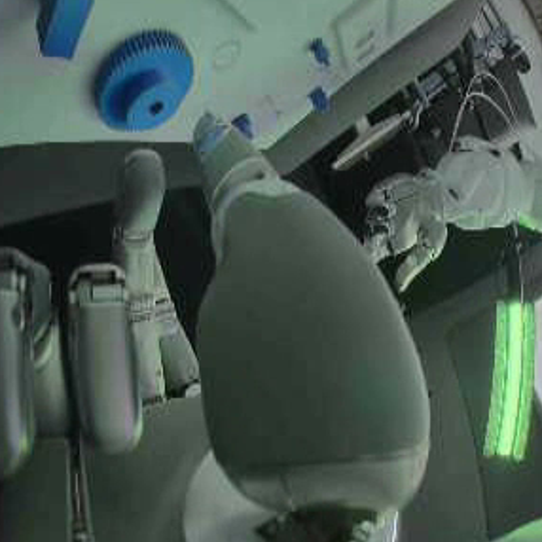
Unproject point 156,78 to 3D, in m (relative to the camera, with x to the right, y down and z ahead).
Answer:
(-0.056, -0.081, 0.107)

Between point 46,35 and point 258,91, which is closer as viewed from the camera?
point 46,35

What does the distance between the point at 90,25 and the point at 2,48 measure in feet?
0.132

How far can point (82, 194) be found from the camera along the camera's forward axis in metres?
0.191

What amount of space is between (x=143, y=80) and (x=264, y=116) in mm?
207

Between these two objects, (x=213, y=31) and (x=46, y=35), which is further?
(x=213, y=31)

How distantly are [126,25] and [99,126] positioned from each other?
0.069 m

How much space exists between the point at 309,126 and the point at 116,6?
42.2cm

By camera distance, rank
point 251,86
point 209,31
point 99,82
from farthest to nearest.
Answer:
point 251,86 → point 209,31 → point 99,82

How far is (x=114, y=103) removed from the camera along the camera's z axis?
0.107 meters

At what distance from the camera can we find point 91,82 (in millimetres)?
99

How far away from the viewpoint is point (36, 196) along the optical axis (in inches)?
5.65

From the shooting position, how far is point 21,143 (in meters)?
0.092

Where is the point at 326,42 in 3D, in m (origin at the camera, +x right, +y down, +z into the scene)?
(0.063, -0.173, 0.209)

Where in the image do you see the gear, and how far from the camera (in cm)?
(146, 78), 10.5 cm

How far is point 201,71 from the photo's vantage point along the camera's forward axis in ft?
0.498

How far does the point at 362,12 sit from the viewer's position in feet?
0.572

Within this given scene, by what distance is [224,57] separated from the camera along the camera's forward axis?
0.504 feet
